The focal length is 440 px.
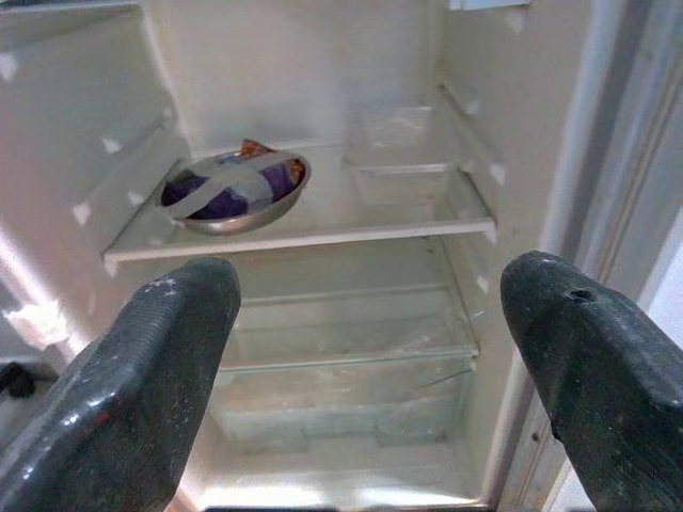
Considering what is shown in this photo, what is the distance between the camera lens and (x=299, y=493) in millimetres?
639

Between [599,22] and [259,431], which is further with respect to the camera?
[259,431]

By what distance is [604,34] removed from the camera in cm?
22.8

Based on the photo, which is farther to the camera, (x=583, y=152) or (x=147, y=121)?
(x=147, y=121)

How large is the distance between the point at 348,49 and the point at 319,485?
610 mm

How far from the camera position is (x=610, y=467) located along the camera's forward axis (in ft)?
0.222

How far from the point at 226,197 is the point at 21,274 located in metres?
0.183

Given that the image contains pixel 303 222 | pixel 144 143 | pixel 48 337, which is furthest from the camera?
pixel 144 143

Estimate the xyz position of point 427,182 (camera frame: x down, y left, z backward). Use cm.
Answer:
(-7.4, -8.8, -43.9)

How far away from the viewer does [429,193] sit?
1.458ft

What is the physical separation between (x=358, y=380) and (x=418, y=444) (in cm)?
18.8

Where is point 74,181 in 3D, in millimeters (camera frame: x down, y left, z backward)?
(-70, 247, -408)

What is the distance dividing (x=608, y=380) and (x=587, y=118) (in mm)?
237

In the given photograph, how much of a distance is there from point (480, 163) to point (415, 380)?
0.293 meters

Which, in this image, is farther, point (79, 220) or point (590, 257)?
point (79, 220)

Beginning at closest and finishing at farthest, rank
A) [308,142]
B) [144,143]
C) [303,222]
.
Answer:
[303,222], [144,143], [308,142]

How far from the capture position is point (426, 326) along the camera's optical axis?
57.5cm

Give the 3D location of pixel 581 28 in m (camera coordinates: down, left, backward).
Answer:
(-0.128, -0.135, -0.242)

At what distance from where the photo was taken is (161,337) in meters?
0.066

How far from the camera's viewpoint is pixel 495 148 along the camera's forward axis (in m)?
0.391

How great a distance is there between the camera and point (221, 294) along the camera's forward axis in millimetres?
93

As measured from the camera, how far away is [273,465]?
26.53 inches
